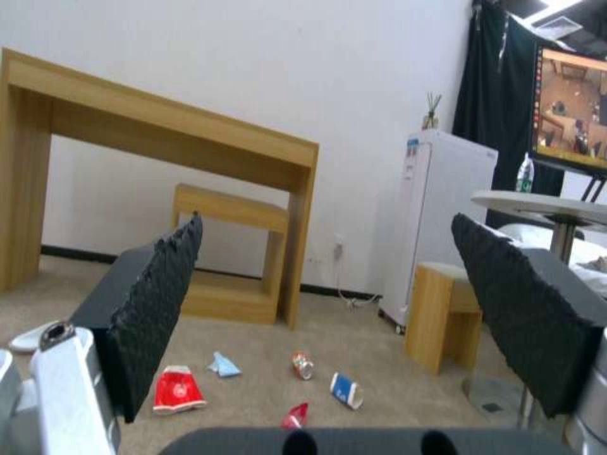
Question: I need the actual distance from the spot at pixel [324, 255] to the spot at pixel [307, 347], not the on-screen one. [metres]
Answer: 0.90 meters

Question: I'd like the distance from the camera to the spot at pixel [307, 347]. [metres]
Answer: 1.52 meters

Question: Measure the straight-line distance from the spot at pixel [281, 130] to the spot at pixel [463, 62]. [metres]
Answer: 1.69 meters

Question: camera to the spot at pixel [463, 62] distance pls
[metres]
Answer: 2.58 meters

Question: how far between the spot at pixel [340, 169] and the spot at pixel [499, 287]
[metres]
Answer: 2.27 meters

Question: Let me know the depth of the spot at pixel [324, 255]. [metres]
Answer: 2.36 meters

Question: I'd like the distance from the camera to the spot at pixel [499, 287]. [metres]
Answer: 0.10 meters

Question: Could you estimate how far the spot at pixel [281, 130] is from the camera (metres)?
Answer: 2.16 meters

